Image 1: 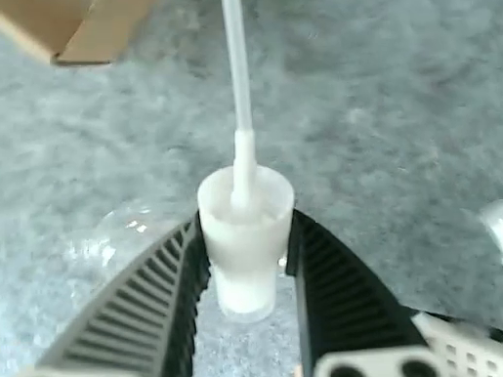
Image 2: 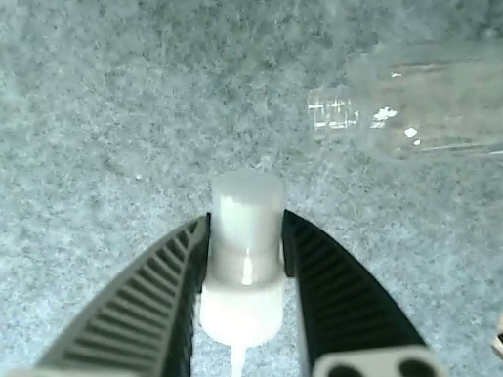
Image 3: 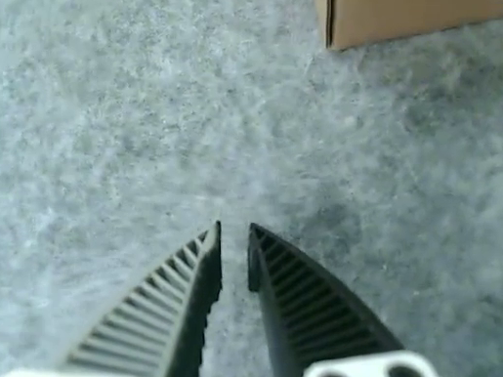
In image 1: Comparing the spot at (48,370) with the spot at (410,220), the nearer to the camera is the spot at (48,370).
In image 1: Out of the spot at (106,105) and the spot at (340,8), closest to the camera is the spot at (340,8).
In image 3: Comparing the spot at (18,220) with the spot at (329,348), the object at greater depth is the spot at (18,220).
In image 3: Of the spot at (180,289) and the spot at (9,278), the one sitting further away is the spot at (9,278).
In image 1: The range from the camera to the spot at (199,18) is 18.3 centimeters.
